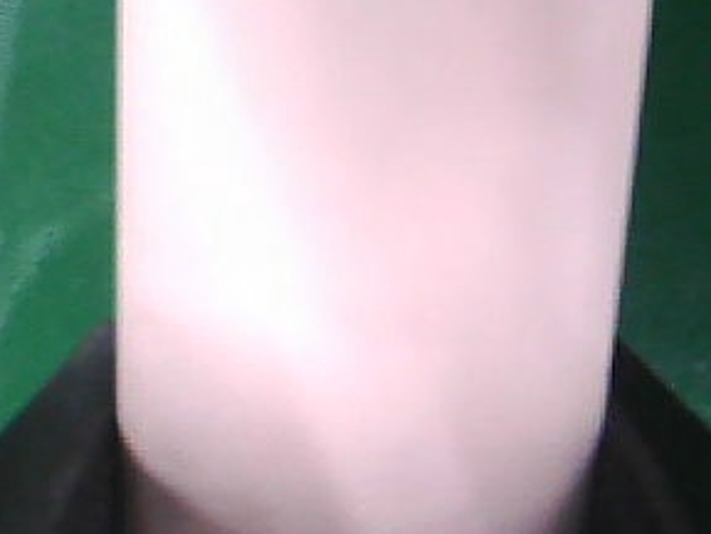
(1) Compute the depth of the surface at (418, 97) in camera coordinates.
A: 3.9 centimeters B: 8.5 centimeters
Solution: B
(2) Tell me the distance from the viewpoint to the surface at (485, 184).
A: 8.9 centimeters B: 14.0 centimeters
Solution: A
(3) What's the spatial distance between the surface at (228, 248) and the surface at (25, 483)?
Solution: 2.2 centimeters.
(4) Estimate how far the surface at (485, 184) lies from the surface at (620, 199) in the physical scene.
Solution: 1.7 centimeters.
